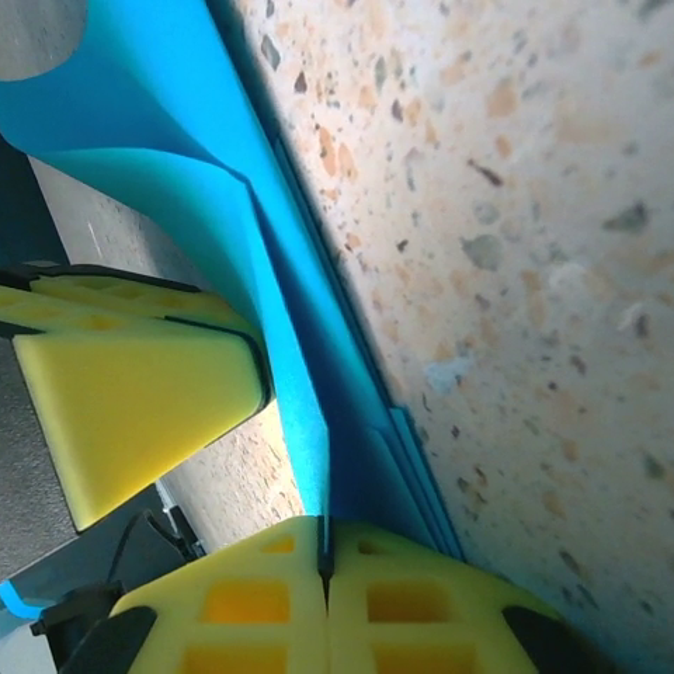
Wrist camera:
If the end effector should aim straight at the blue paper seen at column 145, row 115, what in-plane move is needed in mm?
35 mm left, 65 mm up

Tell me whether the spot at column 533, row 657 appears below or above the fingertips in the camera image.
below

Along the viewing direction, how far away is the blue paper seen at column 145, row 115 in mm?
104 mm

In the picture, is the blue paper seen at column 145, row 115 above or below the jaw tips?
above

